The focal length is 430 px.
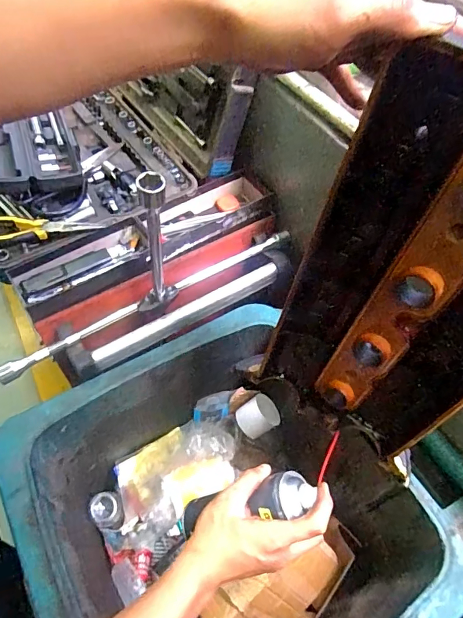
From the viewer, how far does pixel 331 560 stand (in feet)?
2.336

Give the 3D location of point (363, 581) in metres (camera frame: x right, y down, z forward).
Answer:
(0.202, 0.420, 0.678)

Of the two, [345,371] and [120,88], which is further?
[120,88]

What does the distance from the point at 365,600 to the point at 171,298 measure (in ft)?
1.757

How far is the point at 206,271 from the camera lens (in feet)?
2.280

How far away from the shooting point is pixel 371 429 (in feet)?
1.868

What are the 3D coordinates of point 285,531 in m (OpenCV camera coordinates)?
(0.054, 0.226, 0.443)

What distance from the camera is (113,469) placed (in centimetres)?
78.5

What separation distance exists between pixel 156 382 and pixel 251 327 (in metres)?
0.171

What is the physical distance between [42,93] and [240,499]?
42.2 cm

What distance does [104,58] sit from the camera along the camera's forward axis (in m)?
0.289

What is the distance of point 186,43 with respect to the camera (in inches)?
11.10

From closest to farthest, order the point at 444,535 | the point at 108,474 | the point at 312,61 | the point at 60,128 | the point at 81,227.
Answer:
the point at 312,61
the point at 444,535
the point at 81,227
the point at 60,128
the point at 108,474

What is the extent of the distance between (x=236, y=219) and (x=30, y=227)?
1.033 feet

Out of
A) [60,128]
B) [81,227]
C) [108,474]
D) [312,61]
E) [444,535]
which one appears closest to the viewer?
[312,61]

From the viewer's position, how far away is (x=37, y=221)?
629 mm

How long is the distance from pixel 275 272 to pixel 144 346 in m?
0.244

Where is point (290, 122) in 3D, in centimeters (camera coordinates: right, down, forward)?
(8.9, -28.3, 66.3)

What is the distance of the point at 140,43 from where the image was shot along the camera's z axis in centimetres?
28.3

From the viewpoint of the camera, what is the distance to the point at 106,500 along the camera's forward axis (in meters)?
0.759

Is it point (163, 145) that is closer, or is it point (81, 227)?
point (81, 227)

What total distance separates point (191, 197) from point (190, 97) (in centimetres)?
16.3
